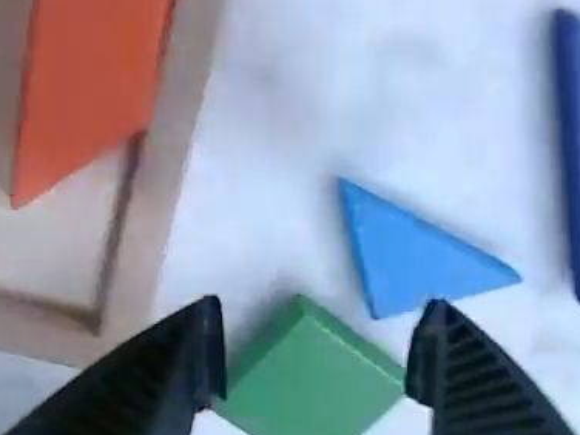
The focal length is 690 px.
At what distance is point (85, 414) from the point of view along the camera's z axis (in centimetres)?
9.5

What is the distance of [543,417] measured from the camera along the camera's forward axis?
0.094m

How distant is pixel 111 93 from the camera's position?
13.5cm

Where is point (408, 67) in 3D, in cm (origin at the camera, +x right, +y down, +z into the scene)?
(2.4, -3.1, 14.4)

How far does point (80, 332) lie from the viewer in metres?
0.157

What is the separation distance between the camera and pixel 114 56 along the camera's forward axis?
0.132 m

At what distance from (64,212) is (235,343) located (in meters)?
0.051

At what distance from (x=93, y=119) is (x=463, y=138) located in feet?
0.253

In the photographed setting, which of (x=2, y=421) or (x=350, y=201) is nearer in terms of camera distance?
(x=350, y=201)

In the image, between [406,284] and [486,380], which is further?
[406,284]

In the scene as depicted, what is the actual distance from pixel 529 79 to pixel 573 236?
1.41 inches

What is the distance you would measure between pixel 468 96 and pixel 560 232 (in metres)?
0.039

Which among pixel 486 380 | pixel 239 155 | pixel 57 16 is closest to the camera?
pixel 486 380

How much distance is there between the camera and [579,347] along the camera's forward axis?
17.0 cm

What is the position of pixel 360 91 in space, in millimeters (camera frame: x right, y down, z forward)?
(15, -26, 145)

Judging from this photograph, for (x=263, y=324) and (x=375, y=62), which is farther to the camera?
(x=263, y=324)

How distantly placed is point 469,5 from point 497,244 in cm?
5.3

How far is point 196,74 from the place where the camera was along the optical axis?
0.143 meters

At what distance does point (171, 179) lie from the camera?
0.150m

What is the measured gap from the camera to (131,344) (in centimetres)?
10.9

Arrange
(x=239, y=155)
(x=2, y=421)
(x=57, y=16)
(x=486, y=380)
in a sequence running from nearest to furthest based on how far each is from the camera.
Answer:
1. (x=486, y=380)
2. (x=57, y=16)
3. (x=239, y=155)
4. (x=2, y=421)

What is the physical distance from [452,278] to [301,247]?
0.034 metres

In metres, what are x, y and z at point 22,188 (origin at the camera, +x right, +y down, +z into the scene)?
(-0.055, -0.006, 0.140)
